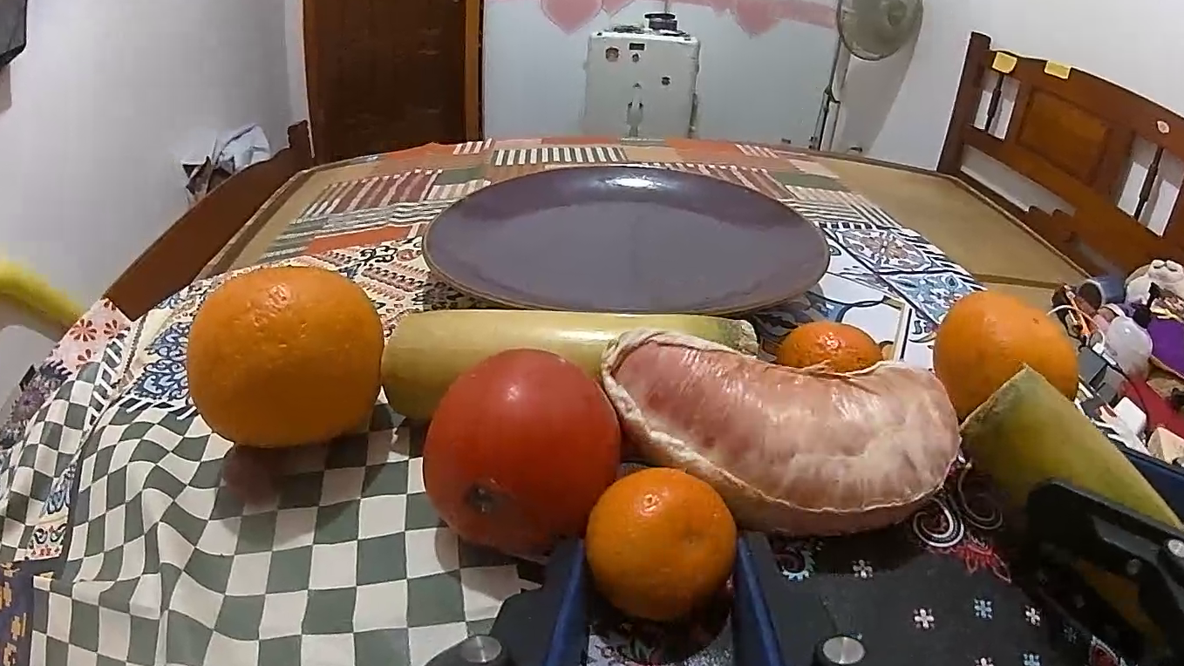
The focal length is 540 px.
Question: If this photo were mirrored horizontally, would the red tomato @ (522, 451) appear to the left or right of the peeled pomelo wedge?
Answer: right

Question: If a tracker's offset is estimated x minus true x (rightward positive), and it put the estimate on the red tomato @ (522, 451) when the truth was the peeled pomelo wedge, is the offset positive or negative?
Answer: negative

